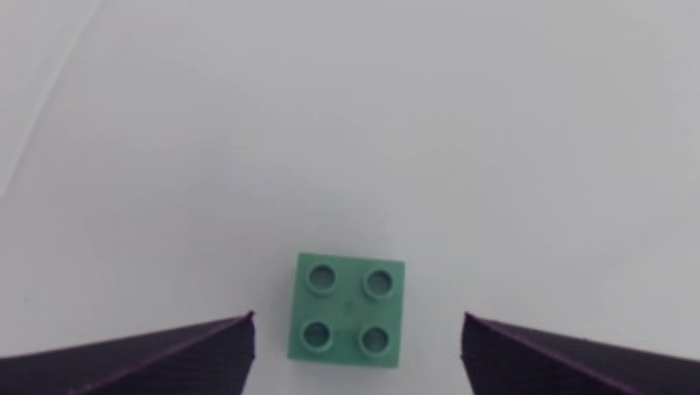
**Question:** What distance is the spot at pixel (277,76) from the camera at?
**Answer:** ~17.4 centimetres.

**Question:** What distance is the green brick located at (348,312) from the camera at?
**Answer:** ~12.8 centimetres.

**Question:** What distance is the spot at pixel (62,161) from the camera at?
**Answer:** ~15.8 centimetres.

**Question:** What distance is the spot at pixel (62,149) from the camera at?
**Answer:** ~16.0 centimetres.

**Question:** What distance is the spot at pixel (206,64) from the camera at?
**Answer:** ~17.5 centimetres.

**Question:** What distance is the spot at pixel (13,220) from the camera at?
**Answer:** ~14.9 centimetres.

